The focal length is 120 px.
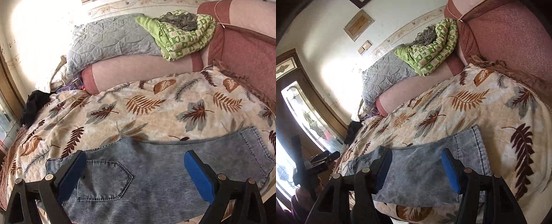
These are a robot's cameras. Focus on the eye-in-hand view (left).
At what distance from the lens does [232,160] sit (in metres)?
0.227

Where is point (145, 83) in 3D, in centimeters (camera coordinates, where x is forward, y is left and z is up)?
(67.1, -4.4, 15.5)

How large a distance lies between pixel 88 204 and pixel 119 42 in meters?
0.723

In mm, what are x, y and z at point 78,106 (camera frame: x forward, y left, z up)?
(598, 315, 30)

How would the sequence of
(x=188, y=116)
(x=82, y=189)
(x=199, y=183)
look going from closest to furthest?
1. (x=199, y=183)
2. (x=82, y=189)
3. (x=188, y=116)

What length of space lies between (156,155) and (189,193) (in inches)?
5.27

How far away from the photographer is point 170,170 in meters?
0.259

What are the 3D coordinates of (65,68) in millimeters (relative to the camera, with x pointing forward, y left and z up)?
(686, 481, 298)

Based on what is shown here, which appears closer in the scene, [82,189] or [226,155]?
[82,189]

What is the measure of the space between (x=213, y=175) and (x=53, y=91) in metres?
0.933

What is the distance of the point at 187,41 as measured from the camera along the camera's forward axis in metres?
0.545

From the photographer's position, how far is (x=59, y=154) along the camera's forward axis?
0.361 metres

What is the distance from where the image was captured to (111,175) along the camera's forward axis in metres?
0.254

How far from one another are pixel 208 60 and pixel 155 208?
0.870 m

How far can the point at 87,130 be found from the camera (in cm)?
44.3

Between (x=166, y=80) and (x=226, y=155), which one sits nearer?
(x=226, y=155)

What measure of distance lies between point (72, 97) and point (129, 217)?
27.56 inches

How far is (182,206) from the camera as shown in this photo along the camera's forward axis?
18.8cm

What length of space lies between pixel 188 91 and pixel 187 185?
1.382ft

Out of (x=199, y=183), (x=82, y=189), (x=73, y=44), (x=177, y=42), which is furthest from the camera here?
(x=73, y=44)

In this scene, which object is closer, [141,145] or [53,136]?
[141,145]

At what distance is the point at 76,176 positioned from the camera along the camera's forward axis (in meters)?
0.082

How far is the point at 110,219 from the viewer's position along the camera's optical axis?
169 millimetres
